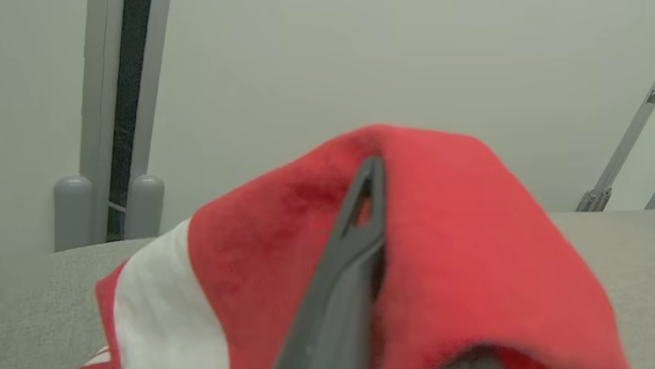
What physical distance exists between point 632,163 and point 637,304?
2.391 feet

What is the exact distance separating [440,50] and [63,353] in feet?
1.943

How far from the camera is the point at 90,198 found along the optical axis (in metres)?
0.594

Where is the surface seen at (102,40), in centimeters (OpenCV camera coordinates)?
(-24.2, -15.7, 49.9)

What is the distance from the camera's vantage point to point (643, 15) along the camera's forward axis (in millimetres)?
793

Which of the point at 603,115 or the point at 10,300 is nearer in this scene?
the point at 10,300

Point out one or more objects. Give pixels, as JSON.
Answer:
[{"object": "red-and-white clothing", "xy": [504, 251]}]

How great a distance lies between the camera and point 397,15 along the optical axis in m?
0.601

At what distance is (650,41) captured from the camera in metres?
0.848

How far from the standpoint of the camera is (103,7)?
48.1cm

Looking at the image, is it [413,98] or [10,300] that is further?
[413,98]

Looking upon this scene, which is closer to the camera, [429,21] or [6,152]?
[6,152]

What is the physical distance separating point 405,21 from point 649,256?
16.98 inches

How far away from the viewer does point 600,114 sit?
924 mm

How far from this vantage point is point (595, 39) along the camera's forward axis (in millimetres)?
780

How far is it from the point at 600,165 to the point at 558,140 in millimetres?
238

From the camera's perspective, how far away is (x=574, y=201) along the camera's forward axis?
1.097 meters

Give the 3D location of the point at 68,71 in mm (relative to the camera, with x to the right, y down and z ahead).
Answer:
(-277, -122, 503)
